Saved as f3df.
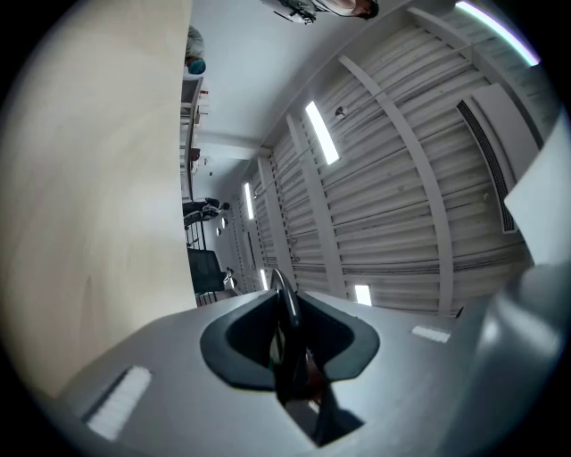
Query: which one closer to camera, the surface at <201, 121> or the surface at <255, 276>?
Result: The surface at <201, 121>
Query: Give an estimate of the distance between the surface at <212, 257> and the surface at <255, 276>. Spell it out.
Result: Thirteen feet
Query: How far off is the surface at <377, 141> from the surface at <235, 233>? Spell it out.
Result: Seventeen feet
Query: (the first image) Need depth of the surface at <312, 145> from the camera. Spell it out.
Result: Nine feet
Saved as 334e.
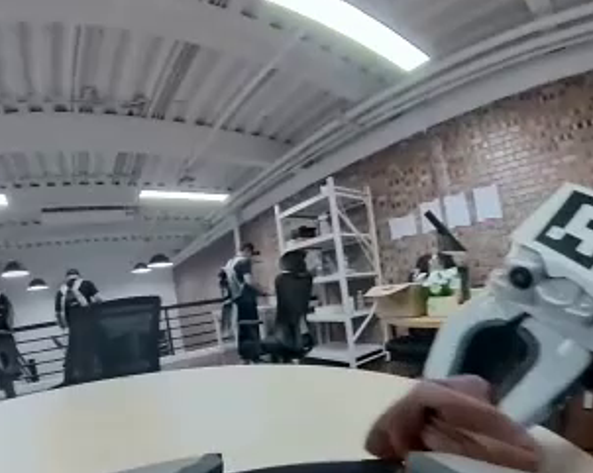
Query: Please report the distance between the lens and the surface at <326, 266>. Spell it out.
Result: Twelve feet
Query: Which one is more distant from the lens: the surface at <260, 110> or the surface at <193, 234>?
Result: The surface at <193, 234>
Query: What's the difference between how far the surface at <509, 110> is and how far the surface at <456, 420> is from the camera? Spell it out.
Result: Seven feet
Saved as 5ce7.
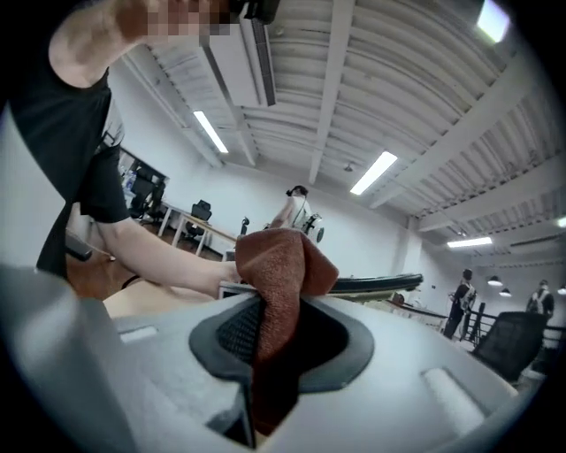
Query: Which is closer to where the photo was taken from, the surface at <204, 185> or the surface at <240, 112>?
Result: The surface at <240, 112>
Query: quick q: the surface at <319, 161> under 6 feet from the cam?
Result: No
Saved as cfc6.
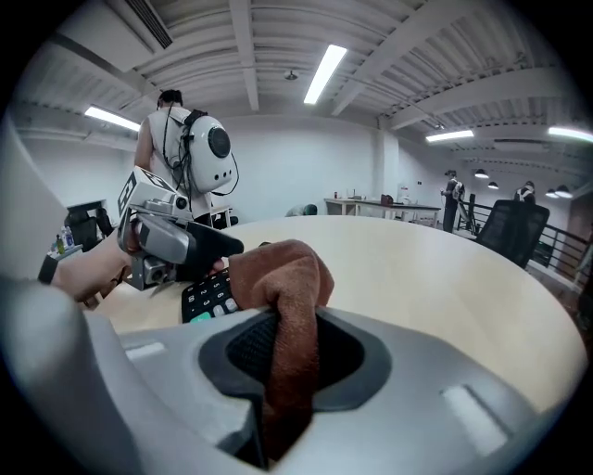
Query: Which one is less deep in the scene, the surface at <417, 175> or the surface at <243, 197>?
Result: The surface at <243, 197>
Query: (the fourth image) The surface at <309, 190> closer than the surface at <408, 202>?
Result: No
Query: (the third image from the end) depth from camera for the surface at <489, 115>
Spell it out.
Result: Eight feet
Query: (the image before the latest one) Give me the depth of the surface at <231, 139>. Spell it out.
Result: Ten feet
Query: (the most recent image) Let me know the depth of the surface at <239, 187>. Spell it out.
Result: Nine feet
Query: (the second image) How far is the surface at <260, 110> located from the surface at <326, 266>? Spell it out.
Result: Seven feet
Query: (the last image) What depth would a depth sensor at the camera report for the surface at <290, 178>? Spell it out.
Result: Ten feet
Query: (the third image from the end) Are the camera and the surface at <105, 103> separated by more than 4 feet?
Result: Yes
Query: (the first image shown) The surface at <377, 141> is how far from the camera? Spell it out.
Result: Five feet
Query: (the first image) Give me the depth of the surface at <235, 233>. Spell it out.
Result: Seventeen feet
